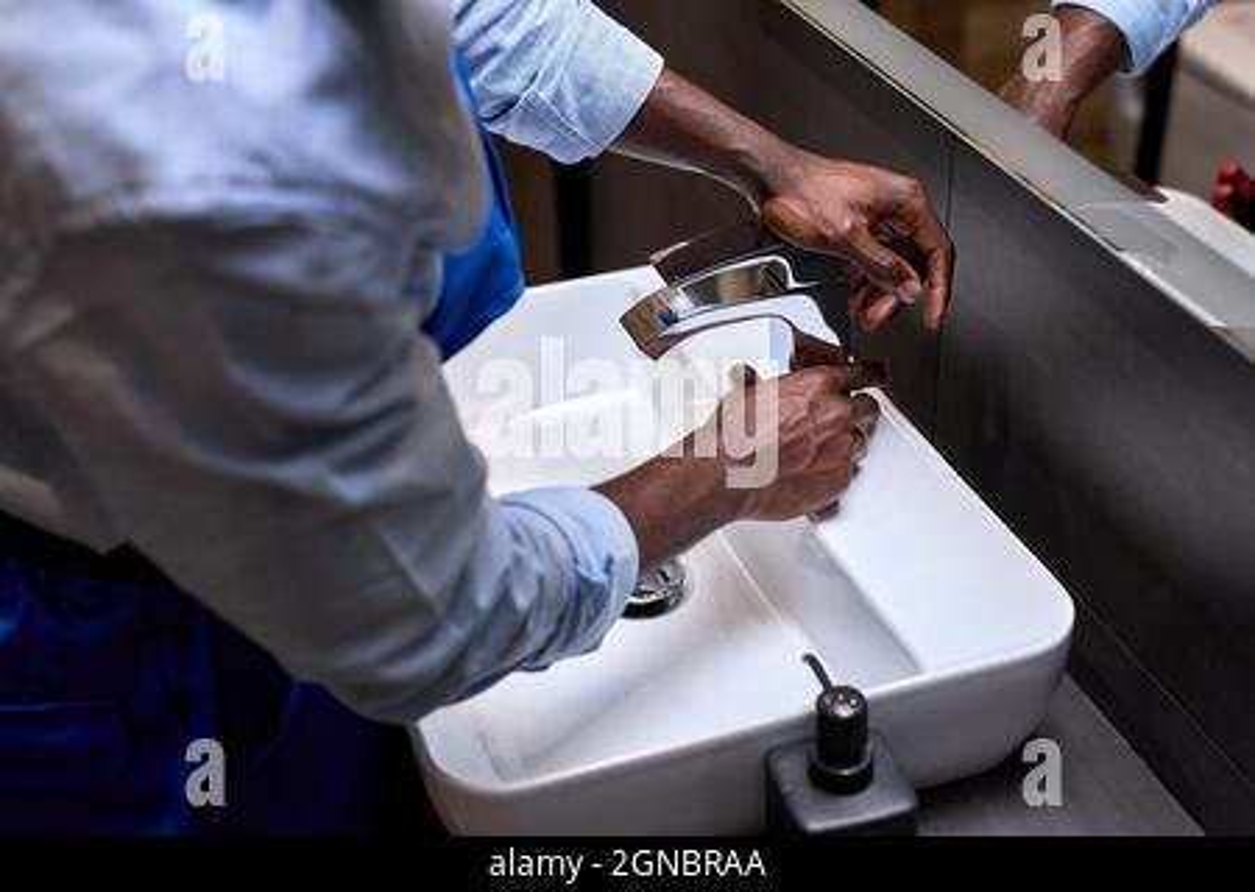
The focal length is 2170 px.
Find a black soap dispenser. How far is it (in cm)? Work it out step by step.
Position in the image: (838, 776)
Edge pixels: (807, 656), (854, 834)
Size in the image = sqrt((854 - 807)**2 + (834 - 656)**2) = 184 px
True size ~ 10.0 cm
Depth = focal length * true size / size in the image = 2170 * 10.0 / 184 = 117.9 cm
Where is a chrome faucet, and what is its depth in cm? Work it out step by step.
Position in the image: (732, 285)
Edge pixels: (623, 316), (849, 263)
Size in the image = sqrt((849 - 623)**2 + (316 - 263)**2) = 232 px
True size ~ 14.7 cm
Depth = focal length * true size / size in the image = 2170 * 14.7 / 232 = 137.5 cm
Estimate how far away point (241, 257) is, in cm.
96.3
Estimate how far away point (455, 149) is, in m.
1.028
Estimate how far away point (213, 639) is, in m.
1.258
